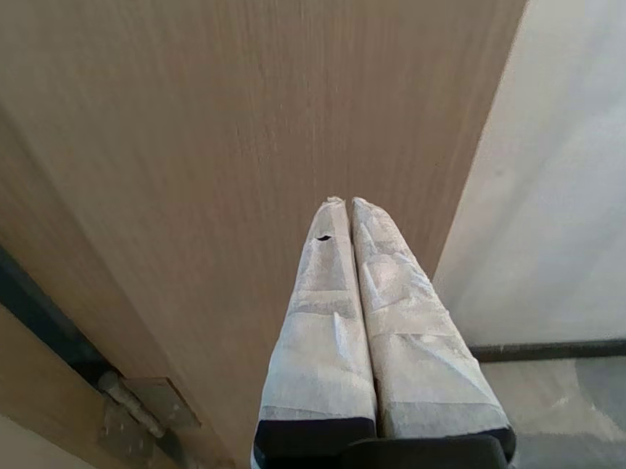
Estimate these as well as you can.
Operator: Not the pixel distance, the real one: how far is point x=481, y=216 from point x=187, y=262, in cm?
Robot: 32.7 cm.
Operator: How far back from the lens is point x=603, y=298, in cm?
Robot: 65.6 cm.
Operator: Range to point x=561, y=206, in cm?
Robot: 49.1 cm.
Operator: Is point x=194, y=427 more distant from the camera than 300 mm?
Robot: Yes.
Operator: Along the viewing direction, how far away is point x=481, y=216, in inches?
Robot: 19.6 in.
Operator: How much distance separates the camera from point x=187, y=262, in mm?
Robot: 298 mm.
